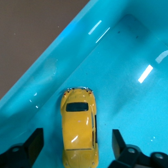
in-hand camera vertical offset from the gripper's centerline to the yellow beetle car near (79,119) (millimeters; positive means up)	22
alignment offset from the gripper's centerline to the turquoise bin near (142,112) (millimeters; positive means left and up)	[-89, 18]
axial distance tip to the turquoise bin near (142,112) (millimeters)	28
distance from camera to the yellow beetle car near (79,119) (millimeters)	152
